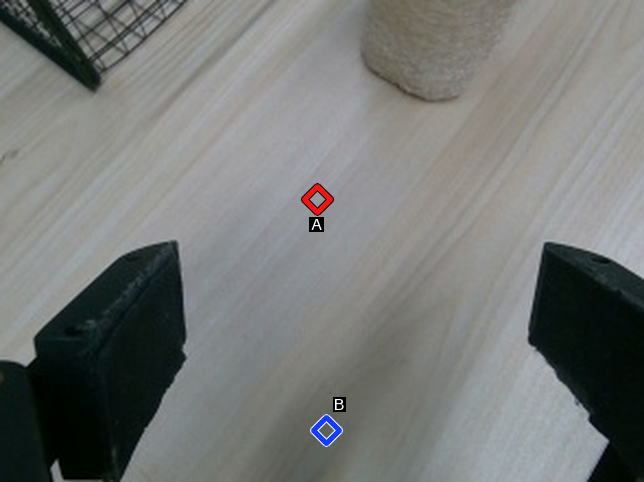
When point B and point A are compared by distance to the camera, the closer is point B.
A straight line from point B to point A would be 9.0 cm long.
